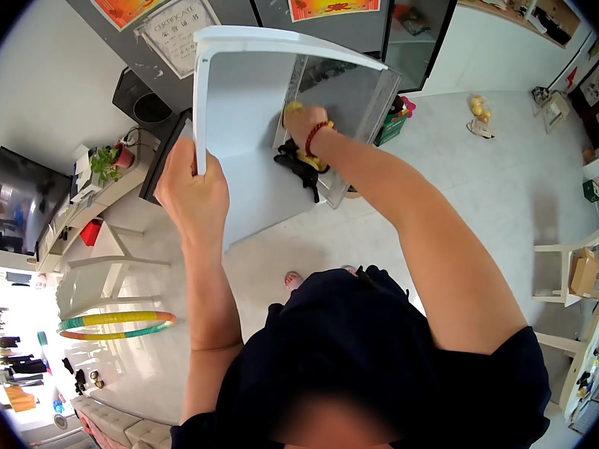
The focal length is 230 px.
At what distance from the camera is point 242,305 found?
1.468 m

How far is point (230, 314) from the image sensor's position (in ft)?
1.004

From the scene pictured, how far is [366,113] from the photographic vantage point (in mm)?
343

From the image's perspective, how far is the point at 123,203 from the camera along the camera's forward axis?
60.24 inches

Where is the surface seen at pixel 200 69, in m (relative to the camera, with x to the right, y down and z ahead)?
(-0.076, -0.119, 0.136)

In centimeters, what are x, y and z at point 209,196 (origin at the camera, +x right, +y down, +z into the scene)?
(-8.9, -2.8, 21.5)

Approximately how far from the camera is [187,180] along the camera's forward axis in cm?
19.7

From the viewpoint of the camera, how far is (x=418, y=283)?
20.2cm

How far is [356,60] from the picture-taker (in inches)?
8.81

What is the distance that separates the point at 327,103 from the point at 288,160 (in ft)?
1.316

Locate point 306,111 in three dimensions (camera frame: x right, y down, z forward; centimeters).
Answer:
(1.3, -21.2, 39.9)

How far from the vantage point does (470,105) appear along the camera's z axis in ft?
4.420

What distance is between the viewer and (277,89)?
0.420 m
